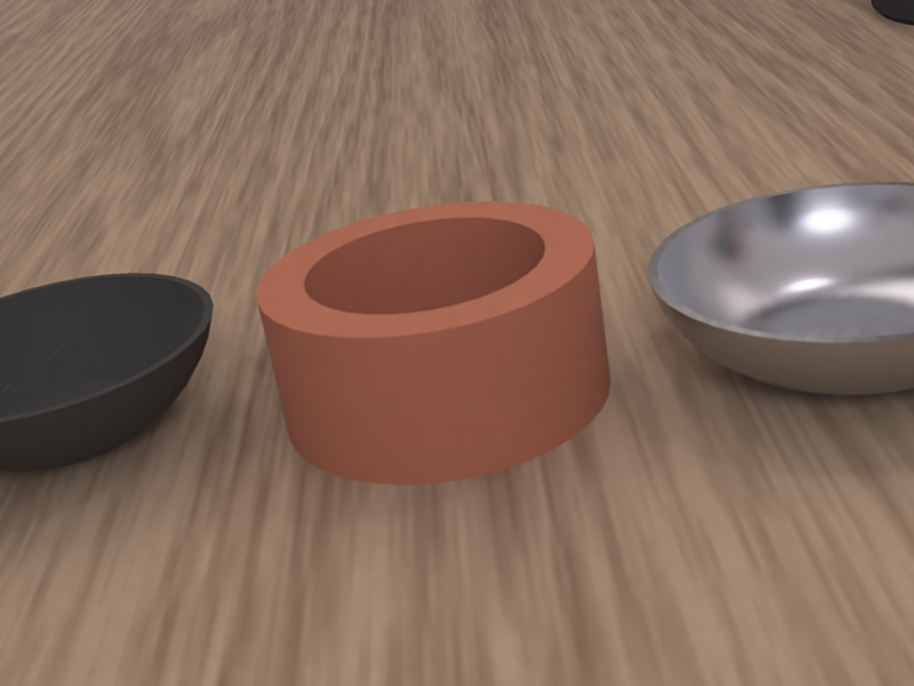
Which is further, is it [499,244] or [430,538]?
[499,244]

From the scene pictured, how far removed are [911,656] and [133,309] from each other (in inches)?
11.95

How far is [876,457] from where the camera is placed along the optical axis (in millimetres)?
371

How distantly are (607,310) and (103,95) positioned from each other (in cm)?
55.7

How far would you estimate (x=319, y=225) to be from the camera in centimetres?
61.5

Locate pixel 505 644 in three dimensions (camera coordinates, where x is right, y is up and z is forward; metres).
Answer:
(0.012, -0.072, 0.322)

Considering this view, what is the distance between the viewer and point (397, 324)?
38.2 cm

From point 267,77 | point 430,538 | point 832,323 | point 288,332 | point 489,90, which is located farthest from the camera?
point 267,77

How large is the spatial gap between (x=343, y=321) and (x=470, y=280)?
3.30 inches

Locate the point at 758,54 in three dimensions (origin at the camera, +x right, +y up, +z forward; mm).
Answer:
(170, 162, 764)

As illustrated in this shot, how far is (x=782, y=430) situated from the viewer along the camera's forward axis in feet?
1.285

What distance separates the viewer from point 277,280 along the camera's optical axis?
427 mm

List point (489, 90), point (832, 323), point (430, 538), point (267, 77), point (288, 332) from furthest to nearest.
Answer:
point (267, 77) > point (489, 90) > point (832, 323) > point (288, 332) > point (430, 538)

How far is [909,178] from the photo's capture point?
1.826 ft

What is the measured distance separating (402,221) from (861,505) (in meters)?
0.184

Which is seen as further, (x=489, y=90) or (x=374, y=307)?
(x=489, y=90)

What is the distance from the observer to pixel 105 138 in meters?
0.819

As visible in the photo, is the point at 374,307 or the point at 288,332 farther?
the point at 374,307

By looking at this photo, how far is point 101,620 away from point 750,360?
19.1 cm

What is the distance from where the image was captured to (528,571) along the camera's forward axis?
1.141 feet

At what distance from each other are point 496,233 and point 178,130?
41.2cm

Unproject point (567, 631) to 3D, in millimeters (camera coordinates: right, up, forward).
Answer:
(26, -69, 323)

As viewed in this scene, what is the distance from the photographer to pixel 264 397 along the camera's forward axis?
46.4 cm
